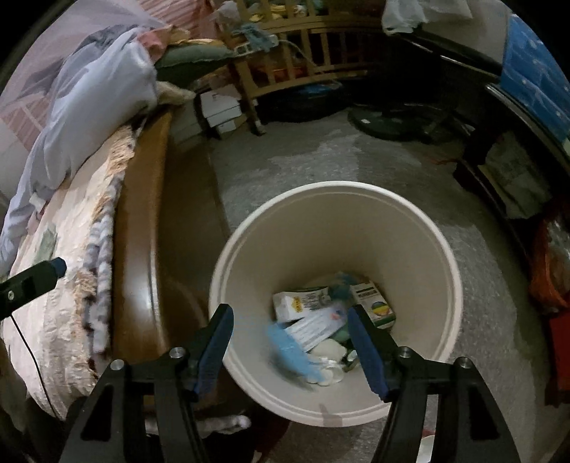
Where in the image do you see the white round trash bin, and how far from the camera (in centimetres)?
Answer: (x=410, y=228), 23 cm
